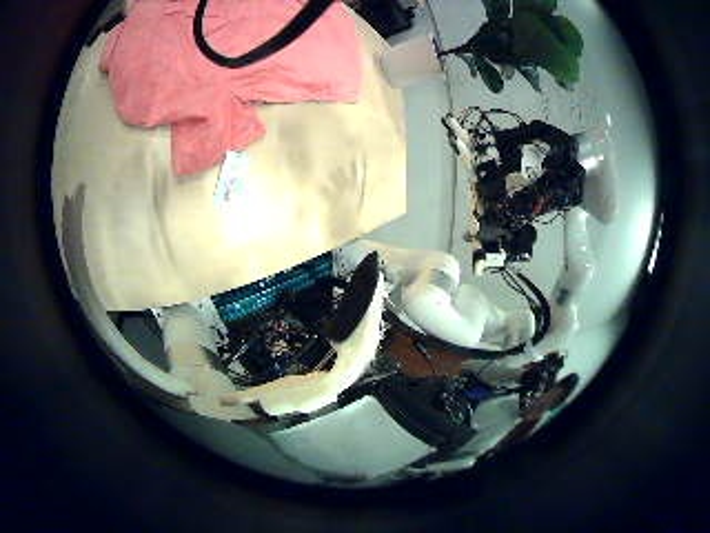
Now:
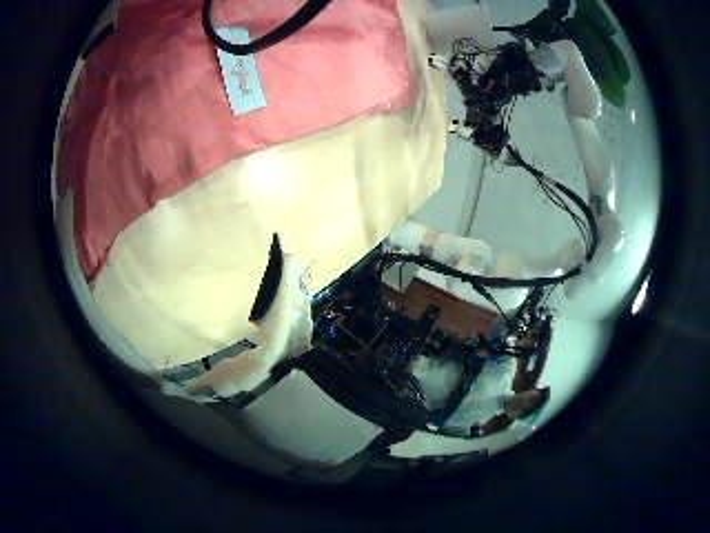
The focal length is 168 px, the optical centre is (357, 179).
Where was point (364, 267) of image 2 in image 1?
[310, 289]
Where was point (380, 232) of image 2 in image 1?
[321, 240]
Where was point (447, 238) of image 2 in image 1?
[401, 253]
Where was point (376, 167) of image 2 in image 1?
[312, 163]
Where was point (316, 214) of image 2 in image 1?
[238, 186]
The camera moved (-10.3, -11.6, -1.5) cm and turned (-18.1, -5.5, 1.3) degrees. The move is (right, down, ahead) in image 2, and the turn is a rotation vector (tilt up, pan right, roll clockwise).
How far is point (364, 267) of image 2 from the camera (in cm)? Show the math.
In image 1: (310, 289)
Lens distortion: too large to triangulate
Depth ~ 49.0 cm
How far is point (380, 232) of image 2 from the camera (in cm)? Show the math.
In image 1: (321, 240)
Lens distortion: small
With the camera's turn undone = (321, 240) rotated by (18.1, 5.5, -1.3) degrees = (340, 185)
Shift in y = 185 - 232 = -47 px
Pixels from centre = 185 - 179 = 6 px
Depth = (focal length * move down - pixels from centre * move ahead) / shift = (168 * (-11.6) - 6 * (-1.5)) / (-47) = (-1948.8 - (-9)) / (-47) = -1939.8 / (-47) = 41.3 cm
